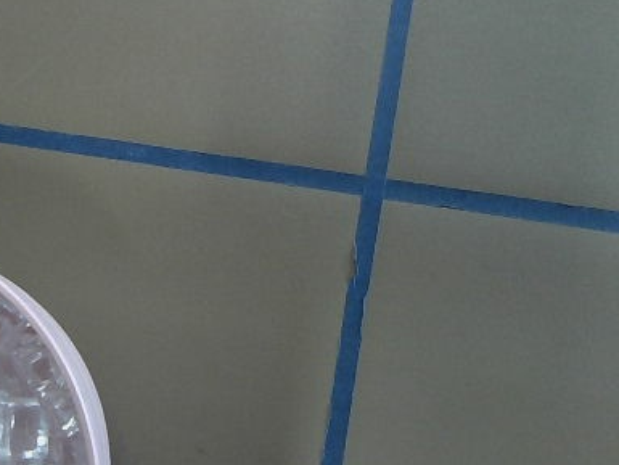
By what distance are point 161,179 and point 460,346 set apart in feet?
0.55

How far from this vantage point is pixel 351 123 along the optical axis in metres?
0.37

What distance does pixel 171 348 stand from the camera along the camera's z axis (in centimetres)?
36.7

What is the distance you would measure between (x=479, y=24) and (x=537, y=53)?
0.03 metres

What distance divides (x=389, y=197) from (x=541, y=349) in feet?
0.32

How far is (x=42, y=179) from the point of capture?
375mm

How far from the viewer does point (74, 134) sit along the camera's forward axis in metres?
0.38

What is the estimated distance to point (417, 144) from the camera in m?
0.37

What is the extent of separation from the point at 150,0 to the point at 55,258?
0.470 ft

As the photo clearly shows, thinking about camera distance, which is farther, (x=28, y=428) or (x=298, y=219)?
(x=298, y=219)

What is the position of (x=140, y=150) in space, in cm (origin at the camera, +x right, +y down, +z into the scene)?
(-8.7, -4.2, 37.4)

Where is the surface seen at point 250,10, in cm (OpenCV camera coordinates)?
(-3.0, -11.4, 37.7)

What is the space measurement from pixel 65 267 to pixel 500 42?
245mm

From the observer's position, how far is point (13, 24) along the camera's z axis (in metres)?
0.38

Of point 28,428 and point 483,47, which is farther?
point 483,47

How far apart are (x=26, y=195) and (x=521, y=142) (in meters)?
0.25

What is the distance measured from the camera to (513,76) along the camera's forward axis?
0.37 m

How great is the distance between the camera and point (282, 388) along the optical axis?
364mm

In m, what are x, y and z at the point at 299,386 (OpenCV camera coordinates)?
(-0.005, 0.074, 0.364)

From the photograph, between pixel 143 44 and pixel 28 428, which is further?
pixel 143 44

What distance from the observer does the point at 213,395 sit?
365 millimetres
